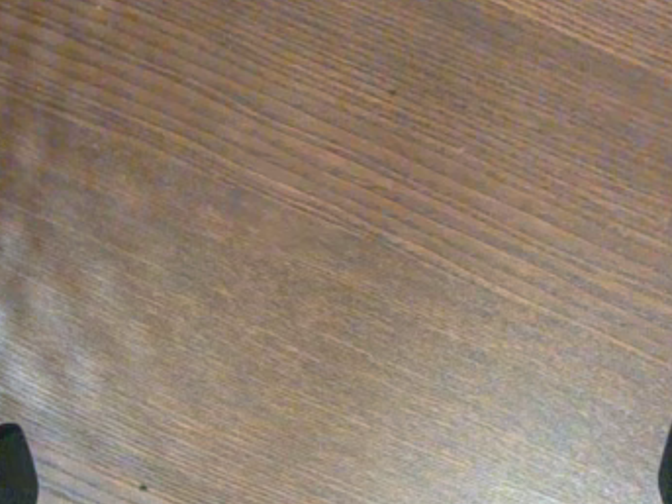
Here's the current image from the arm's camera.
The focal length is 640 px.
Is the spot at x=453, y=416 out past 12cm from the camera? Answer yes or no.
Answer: yes
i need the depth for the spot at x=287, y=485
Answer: about 0.278m
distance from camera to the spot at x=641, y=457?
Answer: about 0.260m
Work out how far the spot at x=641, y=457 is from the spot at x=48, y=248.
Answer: about 0.263m
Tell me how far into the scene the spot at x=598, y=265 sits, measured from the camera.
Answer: about 0.250m
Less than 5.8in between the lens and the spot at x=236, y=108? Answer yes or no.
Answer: no
